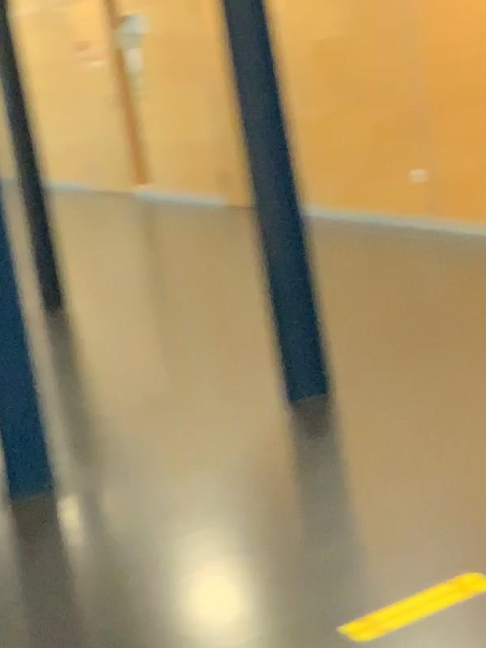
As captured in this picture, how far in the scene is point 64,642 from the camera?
342cm

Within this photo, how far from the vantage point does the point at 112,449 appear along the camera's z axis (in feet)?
16.0

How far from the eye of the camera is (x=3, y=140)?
172 inches

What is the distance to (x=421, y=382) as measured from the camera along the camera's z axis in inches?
198

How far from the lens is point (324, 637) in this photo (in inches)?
125

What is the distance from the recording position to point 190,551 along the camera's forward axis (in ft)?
12.6

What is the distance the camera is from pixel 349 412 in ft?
16.0
